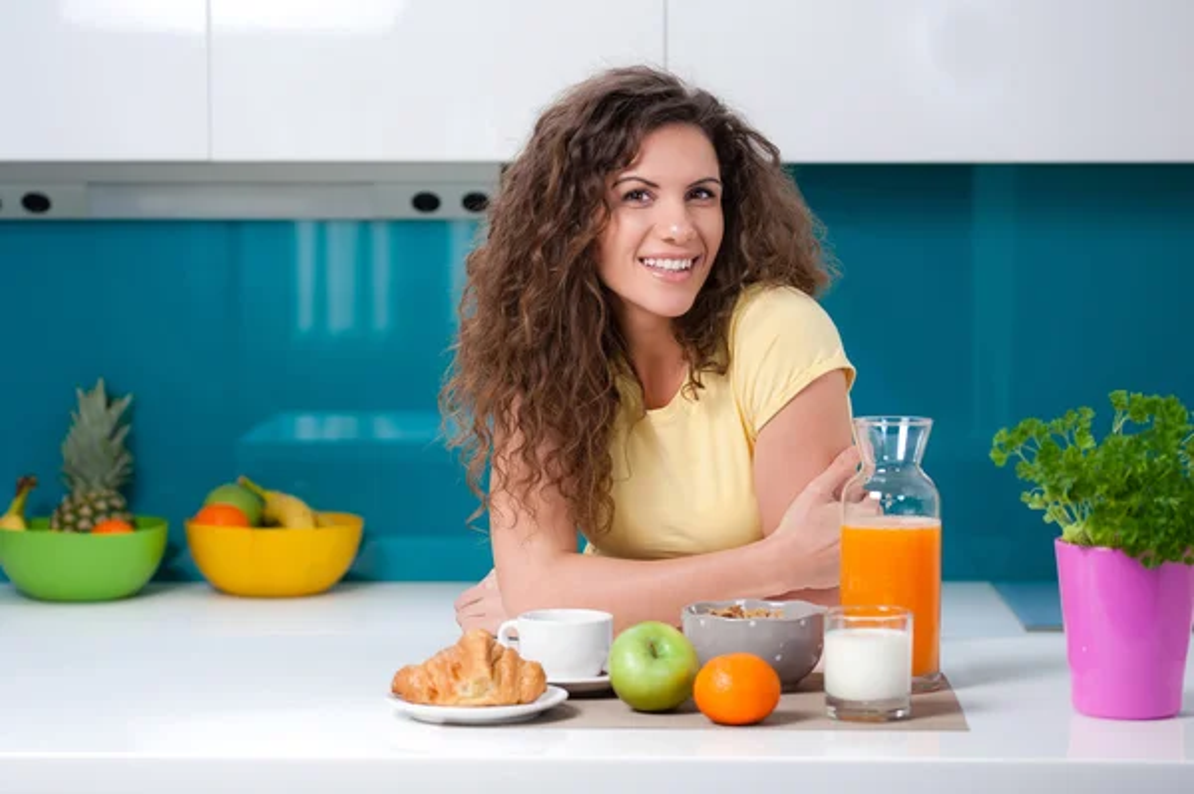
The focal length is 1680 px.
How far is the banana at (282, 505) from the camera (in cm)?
269.1
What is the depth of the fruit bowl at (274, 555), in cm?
260.4
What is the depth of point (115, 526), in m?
2.611
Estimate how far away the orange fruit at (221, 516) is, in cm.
264.5
